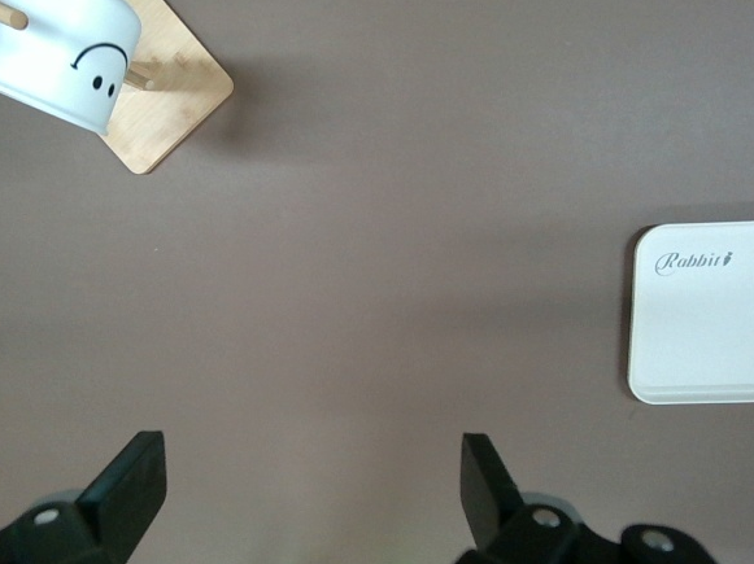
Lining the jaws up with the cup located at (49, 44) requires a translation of 17 centimeters left and 19 centimeters up.
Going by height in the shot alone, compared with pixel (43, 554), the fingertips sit higher.
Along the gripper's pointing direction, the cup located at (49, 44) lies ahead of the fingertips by 16 centimeters.
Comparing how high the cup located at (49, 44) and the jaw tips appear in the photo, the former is higher.
